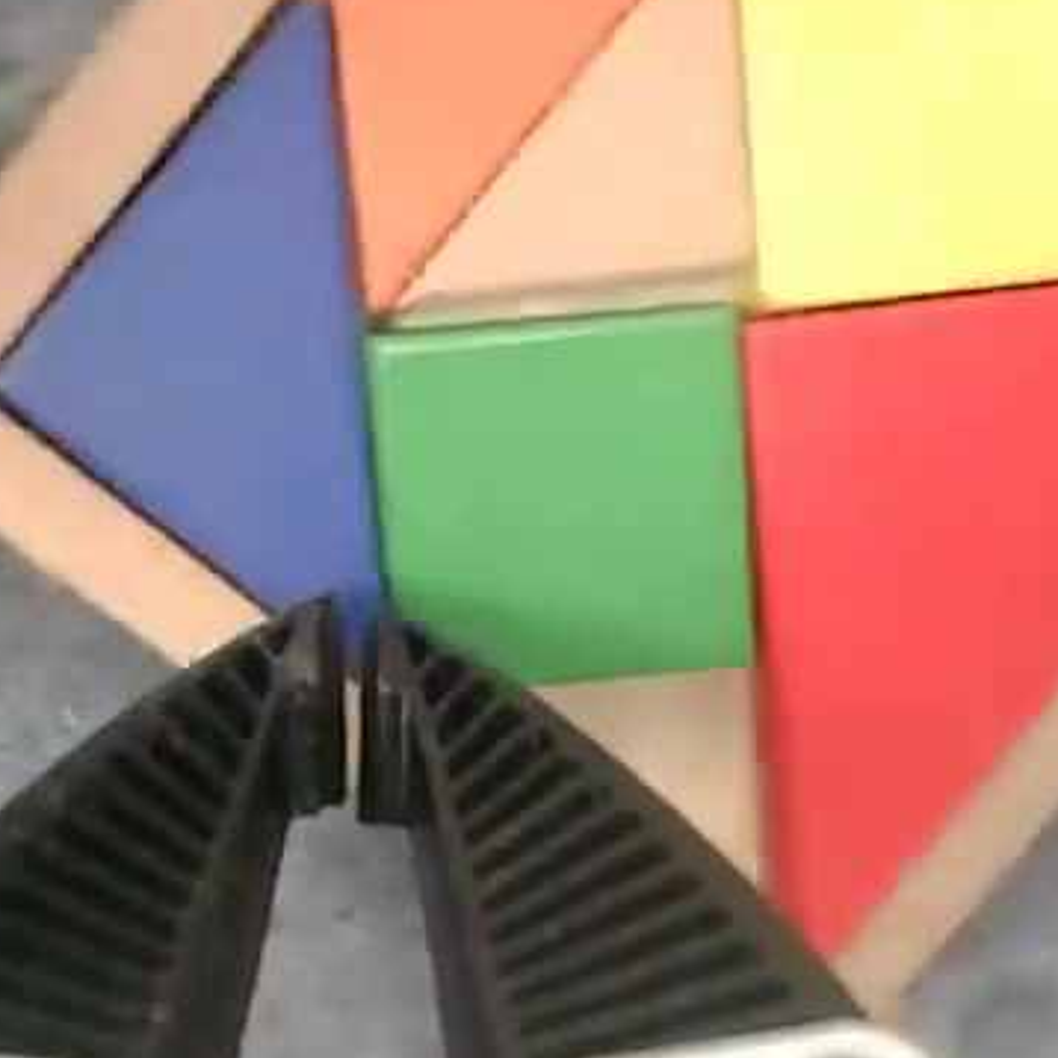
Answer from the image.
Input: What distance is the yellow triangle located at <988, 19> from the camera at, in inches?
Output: Roughly 4.9 in from the viewpoint.
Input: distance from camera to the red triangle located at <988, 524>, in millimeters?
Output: The depth is 129 mm.
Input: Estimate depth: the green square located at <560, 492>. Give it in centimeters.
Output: It's about 12.5 cm away.
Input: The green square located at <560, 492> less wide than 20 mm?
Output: no
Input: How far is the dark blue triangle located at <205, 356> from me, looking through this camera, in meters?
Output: Close to 0.123 m.
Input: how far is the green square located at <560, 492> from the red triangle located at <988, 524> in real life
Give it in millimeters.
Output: About 42 mm, straight-line.
